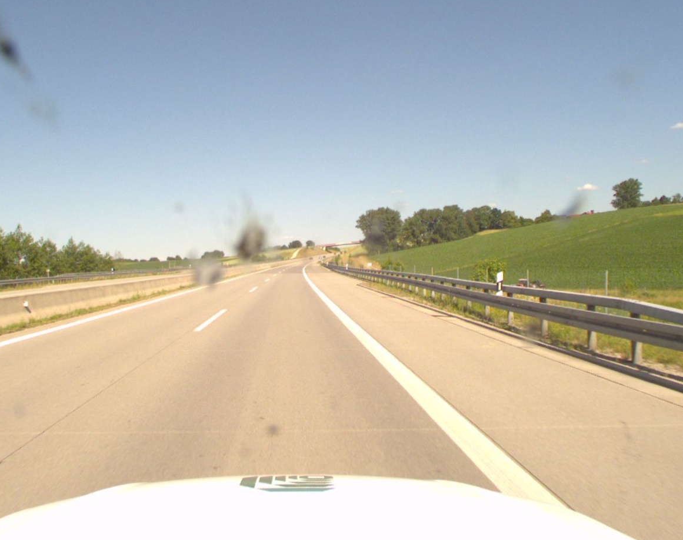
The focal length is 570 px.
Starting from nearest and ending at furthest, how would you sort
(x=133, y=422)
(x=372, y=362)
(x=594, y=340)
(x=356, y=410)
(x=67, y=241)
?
(x=133, y=422), (x=356, y=410), (x=372, y=362), (x=594, y=340), (x=67, y=241)

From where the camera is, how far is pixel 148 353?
9.48 m

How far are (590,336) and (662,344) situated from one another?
8.16 ft

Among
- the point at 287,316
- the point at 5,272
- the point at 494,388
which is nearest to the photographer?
the point at 494,388

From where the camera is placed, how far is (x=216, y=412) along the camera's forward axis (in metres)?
5.75

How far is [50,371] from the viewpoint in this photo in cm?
790

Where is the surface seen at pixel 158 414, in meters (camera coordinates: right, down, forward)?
(-1.89, 1.45, 5.67)

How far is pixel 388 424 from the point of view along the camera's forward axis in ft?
17.7

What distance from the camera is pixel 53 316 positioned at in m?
15.4

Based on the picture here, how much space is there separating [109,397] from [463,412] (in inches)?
153

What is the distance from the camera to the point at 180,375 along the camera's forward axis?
760cm

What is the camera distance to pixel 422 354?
31.1 feet

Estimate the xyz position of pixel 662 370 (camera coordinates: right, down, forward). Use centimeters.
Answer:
(417, 130, 811)

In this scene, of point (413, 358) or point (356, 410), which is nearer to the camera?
point (356, 410)

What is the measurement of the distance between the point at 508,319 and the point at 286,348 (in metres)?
6.33

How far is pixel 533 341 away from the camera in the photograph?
11258 millimetres

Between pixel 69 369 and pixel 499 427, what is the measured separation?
5.99m

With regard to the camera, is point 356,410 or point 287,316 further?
point 287,316

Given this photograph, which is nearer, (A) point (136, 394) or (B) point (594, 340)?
(A) point (136, 394)

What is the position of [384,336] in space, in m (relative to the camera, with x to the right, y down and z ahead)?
(0.79, 1.33, 11.79)

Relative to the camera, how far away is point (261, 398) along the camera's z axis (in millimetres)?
6327

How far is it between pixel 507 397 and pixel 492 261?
27930 millimetres

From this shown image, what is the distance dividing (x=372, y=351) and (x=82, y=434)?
5.68m
